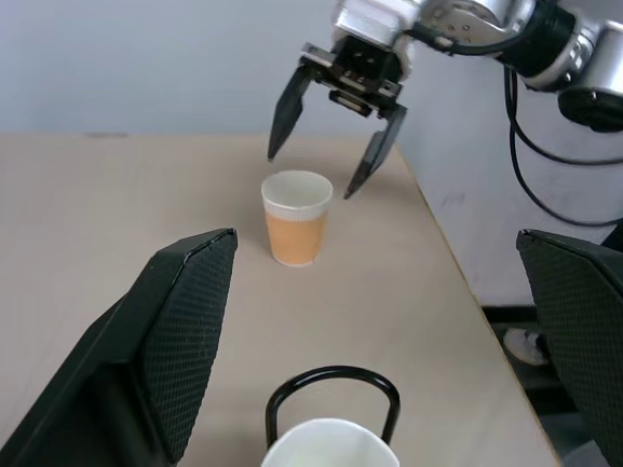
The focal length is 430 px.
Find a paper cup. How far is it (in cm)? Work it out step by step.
Position in the image: (305, 205)
Opposite edges: (296, 170), (296, 265)
Apparent size = 265 − 170 = 95 px
Physical size ≈ 10.0 cm
Distance from the camera = focal length × physical size / apparent size = 430 × 10.0 / 95 = 45.3 cm
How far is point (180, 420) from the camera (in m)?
0.071
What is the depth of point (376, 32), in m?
0.276
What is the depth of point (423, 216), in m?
0.532
